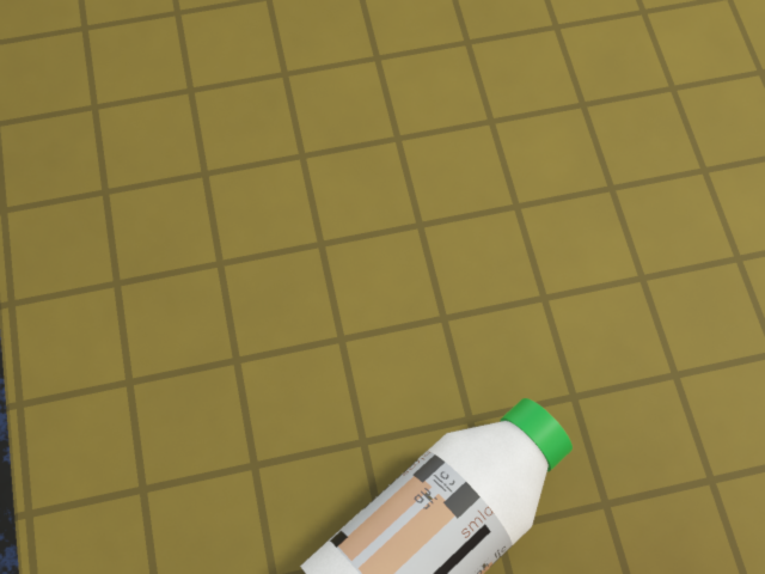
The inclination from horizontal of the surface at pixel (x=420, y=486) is 38°.
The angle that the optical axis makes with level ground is 69°.
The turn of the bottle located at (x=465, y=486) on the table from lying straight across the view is 42°.
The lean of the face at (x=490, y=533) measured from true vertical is 51°.
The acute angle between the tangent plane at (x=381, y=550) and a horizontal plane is 16°.
